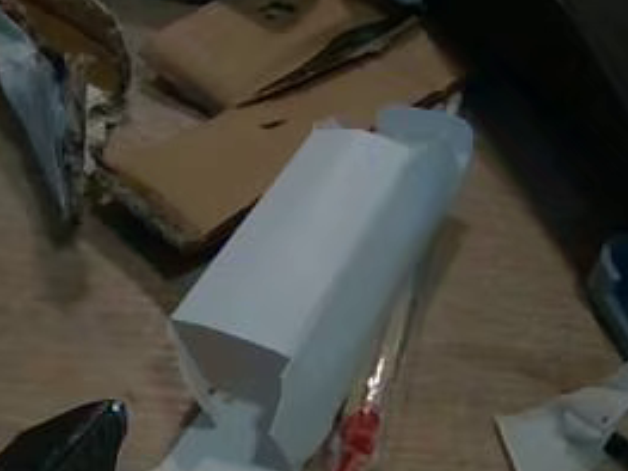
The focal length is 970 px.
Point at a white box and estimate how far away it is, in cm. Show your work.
Position in the image: (306, 290)
Opposite edges: (218, 256), (372, 338)
Span in pixels = sqrt((372 - 218)^2 + (338 - 256)^2) = 174 px
Actual span: about 3.9 cm
Depth = focal length * actual span / span in pixels = 970 * 3.9 / 174 = 21.7 cm
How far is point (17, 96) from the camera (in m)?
0.26
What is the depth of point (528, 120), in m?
0.30
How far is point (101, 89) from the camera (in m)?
0.27
